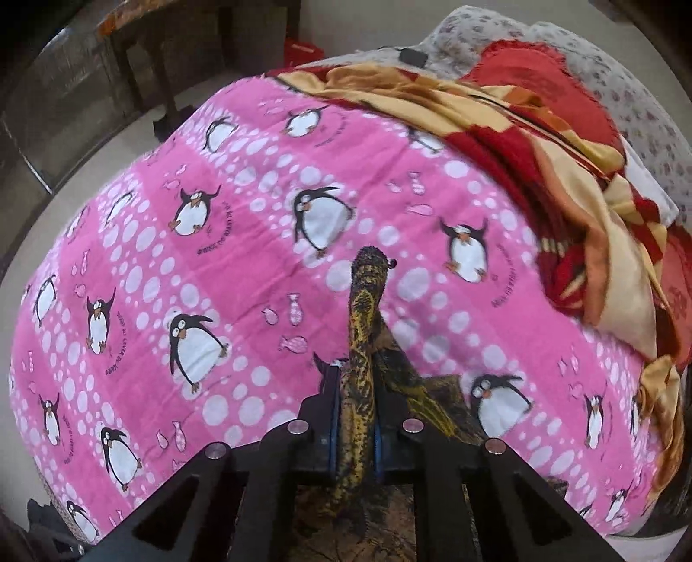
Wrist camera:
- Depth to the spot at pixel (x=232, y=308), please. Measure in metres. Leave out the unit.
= 0.185
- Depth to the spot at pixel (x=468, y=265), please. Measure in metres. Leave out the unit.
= 0.171
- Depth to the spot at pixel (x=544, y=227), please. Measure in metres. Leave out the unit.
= 0.177
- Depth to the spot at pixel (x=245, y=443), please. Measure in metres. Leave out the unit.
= 0.163
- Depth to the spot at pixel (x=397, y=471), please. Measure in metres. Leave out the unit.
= 0.063
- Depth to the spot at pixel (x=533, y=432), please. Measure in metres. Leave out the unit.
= 0.145
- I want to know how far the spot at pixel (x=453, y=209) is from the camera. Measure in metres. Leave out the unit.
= 0.182
